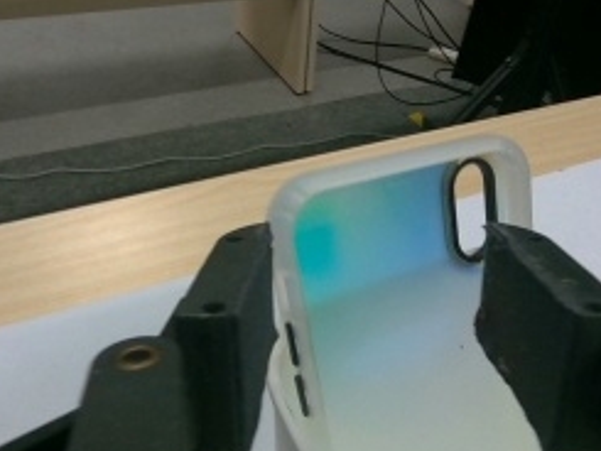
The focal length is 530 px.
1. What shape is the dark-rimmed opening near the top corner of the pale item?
An elongated oval
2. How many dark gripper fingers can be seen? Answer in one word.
Two
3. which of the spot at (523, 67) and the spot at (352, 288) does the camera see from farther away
spot at (523, 67)
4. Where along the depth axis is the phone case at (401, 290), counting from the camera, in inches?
5.5
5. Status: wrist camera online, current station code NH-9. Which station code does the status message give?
The station code given is NH-9.
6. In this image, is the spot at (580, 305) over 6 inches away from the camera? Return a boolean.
false
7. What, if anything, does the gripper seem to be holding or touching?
The gripper's fingers are on either side of a pale phone case and seem to be gripping it.
